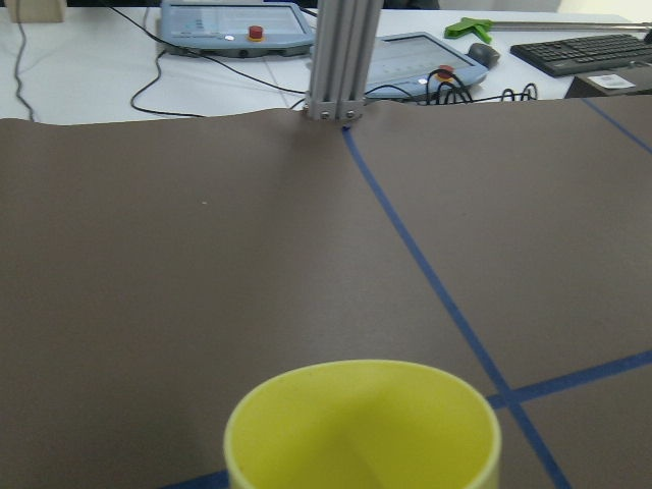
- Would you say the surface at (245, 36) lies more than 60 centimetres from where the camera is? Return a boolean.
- true
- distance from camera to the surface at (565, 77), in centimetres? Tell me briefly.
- Maybe 89.1 centimetres.
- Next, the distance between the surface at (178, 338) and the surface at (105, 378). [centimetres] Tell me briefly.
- roughly 5.2 centimetres
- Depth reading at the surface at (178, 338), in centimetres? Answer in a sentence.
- The depth is 33.6 centimetres.
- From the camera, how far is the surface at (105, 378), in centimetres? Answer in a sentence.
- It's 30.8 centimetres away.
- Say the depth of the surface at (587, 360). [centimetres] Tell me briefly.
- Close to 35.7 centimetres.
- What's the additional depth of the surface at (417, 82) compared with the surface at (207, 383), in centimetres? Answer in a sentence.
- The surface at (417, 82) is farther by 40.4 centimetres.
